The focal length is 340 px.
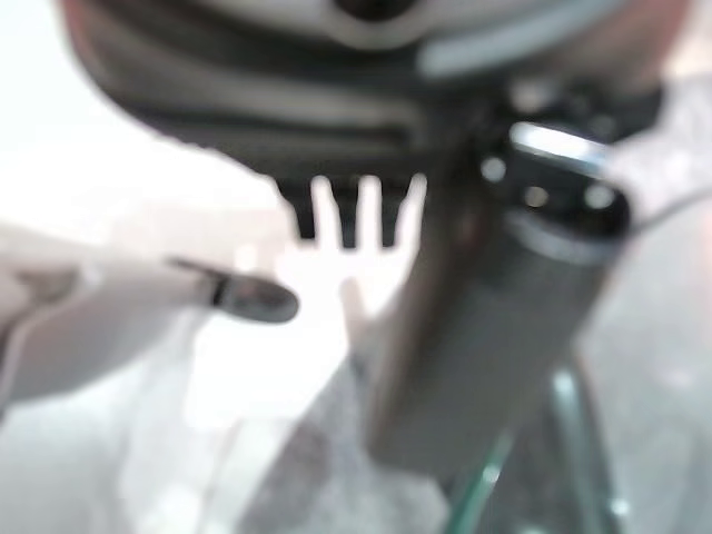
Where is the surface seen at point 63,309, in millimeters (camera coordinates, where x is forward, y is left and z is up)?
(133, 122, -12)

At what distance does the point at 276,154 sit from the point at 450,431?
71mm

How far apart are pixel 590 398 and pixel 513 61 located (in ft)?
0.50

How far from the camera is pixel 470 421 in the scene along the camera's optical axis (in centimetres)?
7.5

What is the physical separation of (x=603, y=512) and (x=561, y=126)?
0.529 feet

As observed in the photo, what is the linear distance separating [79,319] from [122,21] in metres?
0.14

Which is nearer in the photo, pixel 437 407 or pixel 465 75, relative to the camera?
pixel 465 75

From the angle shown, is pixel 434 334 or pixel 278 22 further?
pixel 434 334

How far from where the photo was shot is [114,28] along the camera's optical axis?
41 millimetres

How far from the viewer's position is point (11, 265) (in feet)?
0.42

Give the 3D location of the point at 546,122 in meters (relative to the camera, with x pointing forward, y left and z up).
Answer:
(0.049, -0.026, 0.023)

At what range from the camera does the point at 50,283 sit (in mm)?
137

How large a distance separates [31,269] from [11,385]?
49 millimetres

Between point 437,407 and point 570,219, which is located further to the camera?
point 437,407

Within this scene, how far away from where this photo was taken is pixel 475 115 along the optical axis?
0.161 feet

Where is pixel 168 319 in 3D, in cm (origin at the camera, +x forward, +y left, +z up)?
(23.6, 14.3, -2.8)

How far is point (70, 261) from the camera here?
0.508 feet

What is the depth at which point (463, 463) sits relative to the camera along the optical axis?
0.09 metres

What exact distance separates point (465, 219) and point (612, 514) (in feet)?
0.53

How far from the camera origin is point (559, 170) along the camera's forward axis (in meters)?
0.05

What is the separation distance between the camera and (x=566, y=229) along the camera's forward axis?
0.05m
